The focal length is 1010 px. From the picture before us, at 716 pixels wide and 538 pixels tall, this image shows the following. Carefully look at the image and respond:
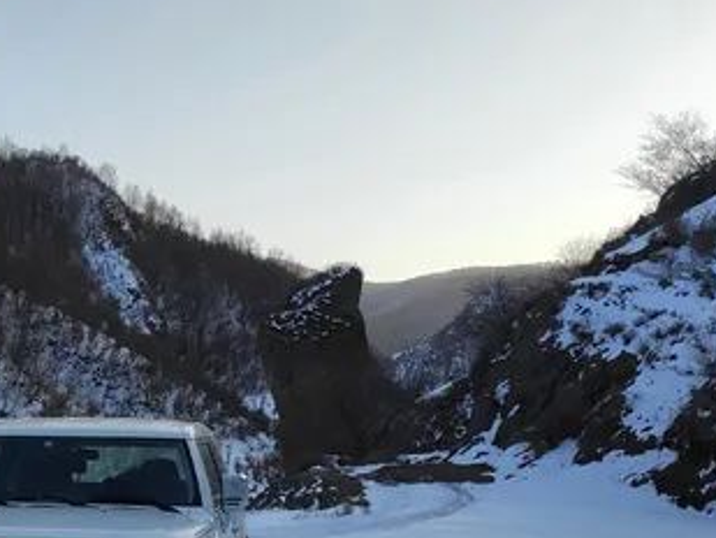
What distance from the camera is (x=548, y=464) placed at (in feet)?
98.4

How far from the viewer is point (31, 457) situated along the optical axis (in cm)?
638

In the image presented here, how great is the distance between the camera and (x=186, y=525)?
5.70 metres

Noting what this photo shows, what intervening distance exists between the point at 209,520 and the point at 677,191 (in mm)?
43575

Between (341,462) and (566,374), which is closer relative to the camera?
(566,374)

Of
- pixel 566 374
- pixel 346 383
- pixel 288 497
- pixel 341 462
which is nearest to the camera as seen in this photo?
pixel 288 497

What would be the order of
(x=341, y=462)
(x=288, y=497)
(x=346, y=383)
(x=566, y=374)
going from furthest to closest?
1. (x=346, y=383)
2. (x=341, y=462)
3. (x=566, y=374)
4. (x=288, y=497)

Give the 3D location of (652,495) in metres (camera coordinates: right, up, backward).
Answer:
(6.64, -5.23, -24.22)

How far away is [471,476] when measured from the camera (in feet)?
105

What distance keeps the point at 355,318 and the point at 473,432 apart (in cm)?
4275

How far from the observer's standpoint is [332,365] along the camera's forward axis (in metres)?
75.4

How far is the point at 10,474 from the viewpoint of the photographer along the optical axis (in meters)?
6.28

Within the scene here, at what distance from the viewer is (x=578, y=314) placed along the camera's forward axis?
37.7 meters

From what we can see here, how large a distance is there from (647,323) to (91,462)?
29.4 meters

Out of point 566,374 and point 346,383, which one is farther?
point 346,383

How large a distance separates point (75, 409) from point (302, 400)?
16390mm

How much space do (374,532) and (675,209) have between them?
2941 cm

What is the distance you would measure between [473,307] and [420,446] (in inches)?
1552

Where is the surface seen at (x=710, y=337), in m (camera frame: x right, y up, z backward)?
(9.40, -1.96, -29.46)

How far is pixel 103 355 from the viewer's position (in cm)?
7085

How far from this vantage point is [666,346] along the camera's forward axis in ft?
103

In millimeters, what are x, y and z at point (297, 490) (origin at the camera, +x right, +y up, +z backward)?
(-1690, -6288, -28438)

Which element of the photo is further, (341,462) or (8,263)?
(8,263)
